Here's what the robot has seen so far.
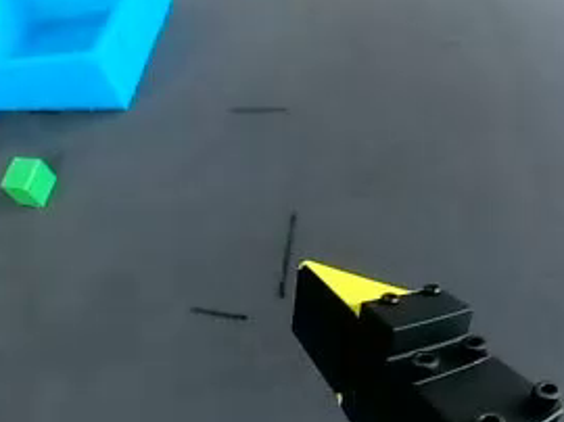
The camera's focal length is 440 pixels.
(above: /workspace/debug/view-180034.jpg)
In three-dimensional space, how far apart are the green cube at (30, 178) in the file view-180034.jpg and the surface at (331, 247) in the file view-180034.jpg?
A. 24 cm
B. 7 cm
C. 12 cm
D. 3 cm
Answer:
A. 24 cm
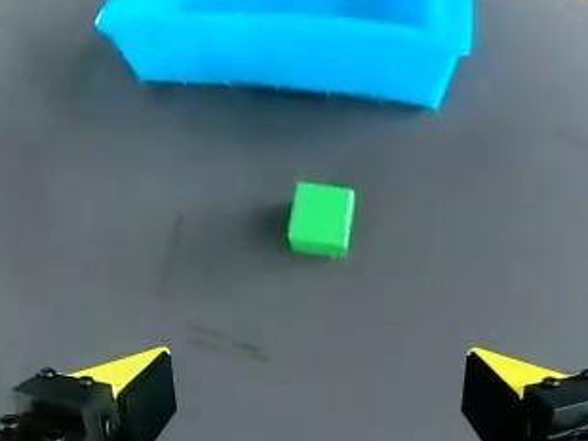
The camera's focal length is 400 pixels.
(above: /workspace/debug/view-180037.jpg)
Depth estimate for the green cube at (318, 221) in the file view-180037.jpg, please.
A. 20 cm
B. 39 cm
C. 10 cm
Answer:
A. 20 cm
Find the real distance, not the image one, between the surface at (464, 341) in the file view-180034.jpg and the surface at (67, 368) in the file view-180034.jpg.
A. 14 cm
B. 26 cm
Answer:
B. 26 cm
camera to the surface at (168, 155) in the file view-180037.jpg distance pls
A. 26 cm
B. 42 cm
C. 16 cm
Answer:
A. 26 cm
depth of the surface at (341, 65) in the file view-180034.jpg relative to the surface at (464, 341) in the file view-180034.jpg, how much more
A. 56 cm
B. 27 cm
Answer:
B. 27 cm
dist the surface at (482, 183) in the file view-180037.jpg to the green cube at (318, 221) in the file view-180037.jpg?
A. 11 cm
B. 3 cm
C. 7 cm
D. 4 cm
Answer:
A. 11 cm
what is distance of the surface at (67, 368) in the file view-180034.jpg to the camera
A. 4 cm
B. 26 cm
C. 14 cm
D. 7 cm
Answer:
B. 26 cm
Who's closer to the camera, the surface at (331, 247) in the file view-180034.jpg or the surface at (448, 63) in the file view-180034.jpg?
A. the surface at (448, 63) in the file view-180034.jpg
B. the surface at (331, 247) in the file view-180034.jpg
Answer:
B. the surface at (331, 247) in the file view-180034.jpg
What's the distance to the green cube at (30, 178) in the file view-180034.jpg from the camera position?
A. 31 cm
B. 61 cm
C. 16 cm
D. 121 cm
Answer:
A. 31 cm
